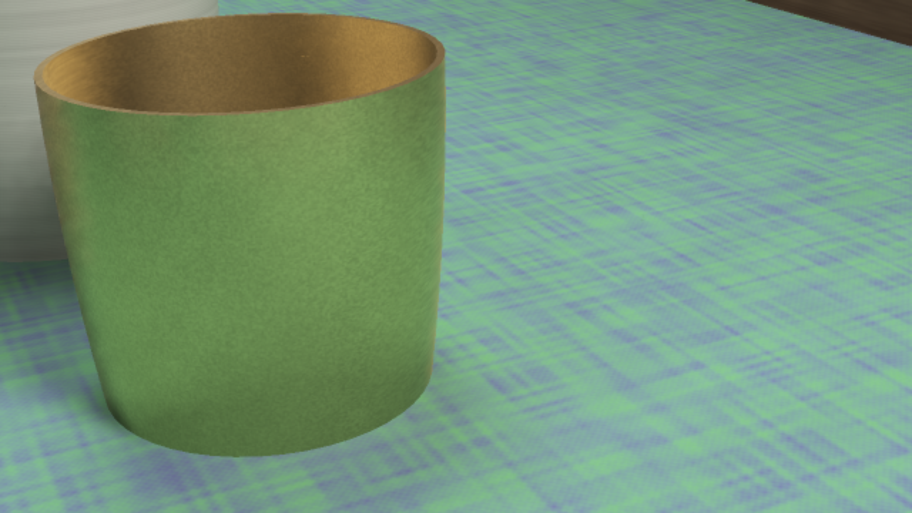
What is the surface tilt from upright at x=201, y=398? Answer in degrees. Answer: 6
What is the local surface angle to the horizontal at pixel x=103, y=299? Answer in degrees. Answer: 86
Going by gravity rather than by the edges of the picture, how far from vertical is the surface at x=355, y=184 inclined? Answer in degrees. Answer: 2
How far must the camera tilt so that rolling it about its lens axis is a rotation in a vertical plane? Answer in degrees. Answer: 23
